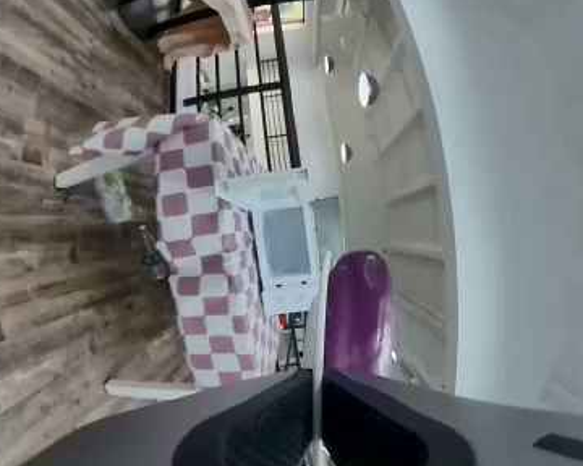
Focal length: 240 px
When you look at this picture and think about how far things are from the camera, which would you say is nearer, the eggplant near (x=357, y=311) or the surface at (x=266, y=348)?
It's the eggplant near (x=357, y=311).
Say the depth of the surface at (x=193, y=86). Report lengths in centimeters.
202.4 cm.
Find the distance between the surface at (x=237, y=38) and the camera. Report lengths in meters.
About 1.382 m from the camera.
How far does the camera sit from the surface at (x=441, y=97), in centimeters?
Roughly 171.6 cm from the viewpoint.
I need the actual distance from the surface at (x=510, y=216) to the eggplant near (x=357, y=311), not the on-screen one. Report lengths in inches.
The distance is about 96.8 in.
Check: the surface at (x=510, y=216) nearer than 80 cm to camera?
no
